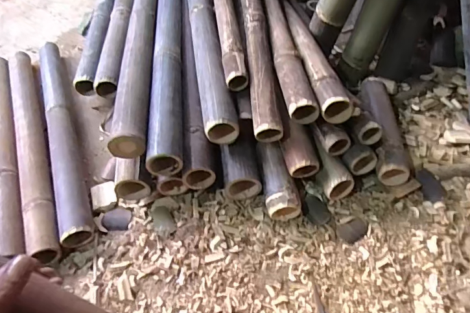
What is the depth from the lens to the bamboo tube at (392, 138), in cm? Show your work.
Opposite edges: (374, 77), (398, 186)
True size across the view ≈ 23.1 cm
Apparent size = √((398 - 374)² + (186 - 77)²) = 112 px
Focal length ≈ 380 px
Distance from the camera = focal length × true size / apparent size = 380 × 23.1 / 112 = 78.4 cm
